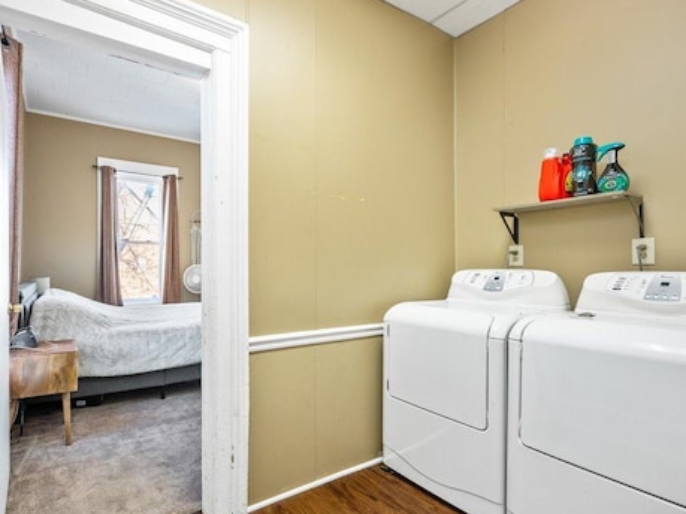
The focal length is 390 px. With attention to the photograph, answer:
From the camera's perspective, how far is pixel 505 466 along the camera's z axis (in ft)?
5.37

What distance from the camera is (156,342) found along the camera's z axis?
9.82ft

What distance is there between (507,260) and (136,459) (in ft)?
7.89

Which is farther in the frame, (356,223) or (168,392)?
(168,392)

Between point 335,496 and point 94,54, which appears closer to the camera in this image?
point 335,496

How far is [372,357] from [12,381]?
205cm

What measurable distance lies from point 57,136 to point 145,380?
120 inches

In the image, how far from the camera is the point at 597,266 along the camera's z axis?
6.76 ft

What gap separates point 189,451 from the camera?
87.5 inches

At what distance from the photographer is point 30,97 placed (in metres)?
3.60

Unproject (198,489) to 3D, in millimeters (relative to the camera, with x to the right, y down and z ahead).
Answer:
(-723, 1147, 1844)

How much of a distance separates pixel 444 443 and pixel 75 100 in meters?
4.42

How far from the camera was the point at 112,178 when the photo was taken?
4393 millimetres

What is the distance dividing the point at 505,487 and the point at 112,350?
267cm

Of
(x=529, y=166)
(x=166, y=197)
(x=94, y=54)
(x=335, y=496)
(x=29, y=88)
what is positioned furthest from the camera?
(x=166, y=197)

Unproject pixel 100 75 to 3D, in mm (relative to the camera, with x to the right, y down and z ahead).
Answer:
(-2122, -1581, 3231)

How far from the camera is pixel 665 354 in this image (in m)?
1.27

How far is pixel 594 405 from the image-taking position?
55.0 inches

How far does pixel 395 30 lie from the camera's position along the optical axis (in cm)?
233

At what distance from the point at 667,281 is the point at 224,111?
1.83 m

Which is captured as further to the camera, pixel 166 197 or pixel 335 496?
pixel 166 197

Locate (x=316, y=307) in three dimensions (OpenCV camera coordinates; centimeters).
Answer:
(-15, 25, 194)

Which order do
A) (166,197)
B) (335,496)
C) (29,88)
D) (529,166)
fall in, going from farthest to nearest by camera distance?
1. (166,197)
2. (29,88)
3. (529,166)
4. (335,496)
